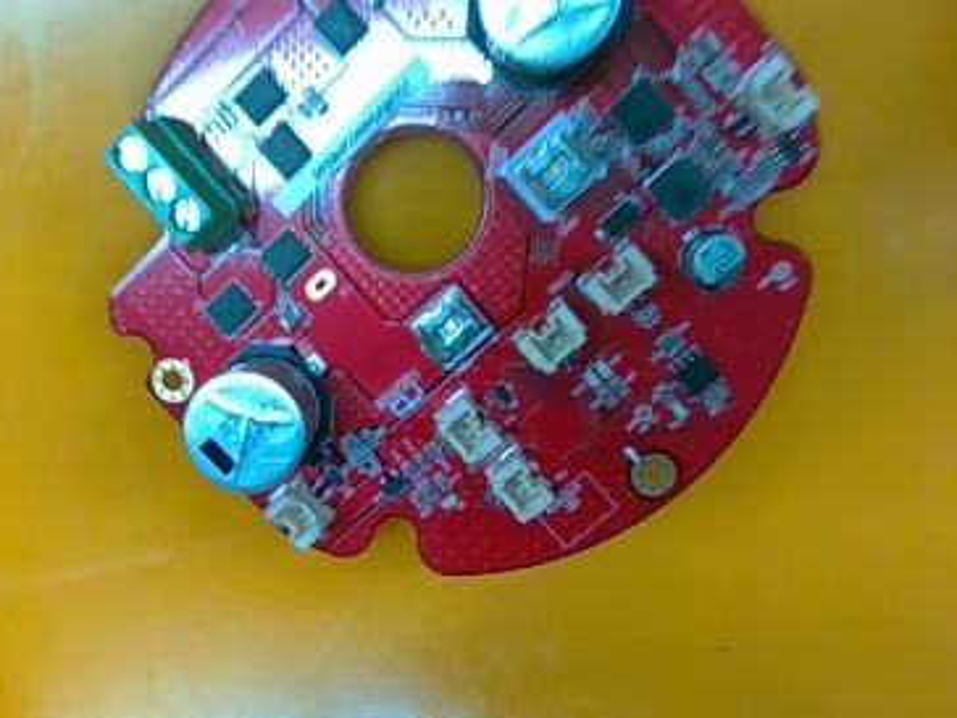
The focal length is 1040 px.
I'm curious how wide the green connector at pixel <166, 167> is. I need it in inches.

roughly 0.7 in

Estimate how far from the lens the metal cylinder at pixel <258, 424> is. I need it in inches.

Looks like 5.2 in.

